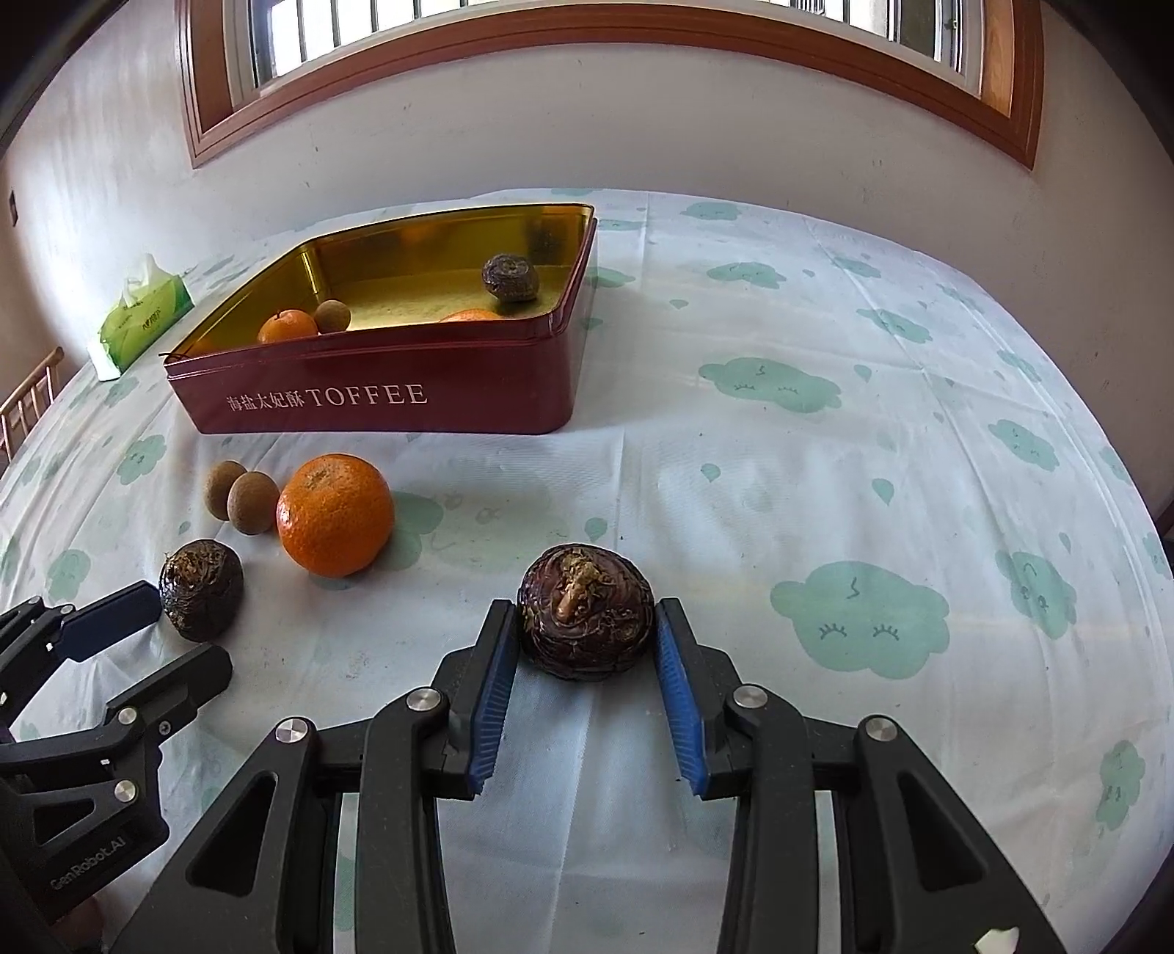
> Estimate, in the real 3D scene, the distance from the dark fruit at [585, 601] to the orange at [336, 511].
0.080 m
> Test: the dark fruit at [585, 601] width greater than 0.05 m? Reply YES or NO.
NO
